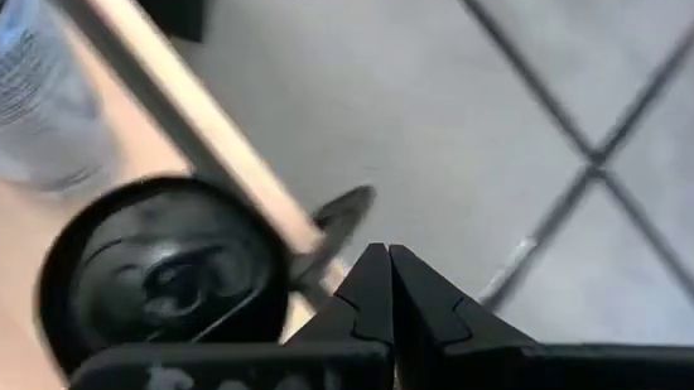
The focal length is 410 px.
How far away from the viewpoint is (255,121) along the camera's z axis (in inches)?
45.25

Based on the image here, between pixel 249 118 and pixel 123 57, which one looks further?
pixel 249 118

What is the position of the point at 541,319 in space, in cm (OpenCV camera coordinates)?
(64.5, 41.3, 134.4)

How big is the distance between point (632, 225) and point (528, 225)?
0.529 metres

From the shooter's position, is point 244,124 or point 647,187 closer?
point 244,124

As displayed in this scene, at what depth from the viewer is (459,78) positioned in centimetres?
145.5

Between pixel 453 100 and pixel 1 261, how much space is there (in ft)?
4.550

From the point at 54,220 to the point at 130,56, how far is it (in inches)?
4.50

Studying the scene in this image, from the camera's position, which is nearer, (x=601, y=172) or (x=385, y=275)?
(x=385, y=275)

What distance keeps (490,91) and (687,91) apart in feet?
3.967

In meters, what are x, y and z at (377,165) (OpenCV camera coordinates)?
(0.095, -0.089, 1.257)

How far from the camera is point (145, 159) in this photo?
0.774ft

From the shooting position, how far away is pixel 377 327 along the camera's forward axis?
6.4cm

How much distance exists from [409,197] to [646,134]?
4.112 ft

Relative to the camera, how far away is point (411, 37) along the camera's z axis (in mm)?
1418

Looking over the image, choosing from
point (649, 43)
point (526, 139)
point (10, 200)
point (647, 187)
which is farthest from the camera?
point (649, 43)

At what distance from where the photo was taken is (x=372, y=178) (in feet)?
4.076

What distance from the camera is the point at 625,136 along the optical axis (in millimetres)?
1713

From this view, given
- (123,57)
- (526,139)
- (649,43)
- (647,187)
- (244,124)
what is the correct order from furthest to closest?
(649,43) > (647,187) > (526,139) > (244,124) > (123,57)

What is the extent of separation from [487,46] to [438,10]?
23.2 cm

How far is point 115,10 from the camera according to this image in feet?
0.885

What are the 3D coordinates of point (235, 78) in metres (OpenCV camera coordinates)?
(-0.316, -0.329, 1.155)

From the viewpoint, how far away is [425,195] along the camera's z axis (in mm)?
1295
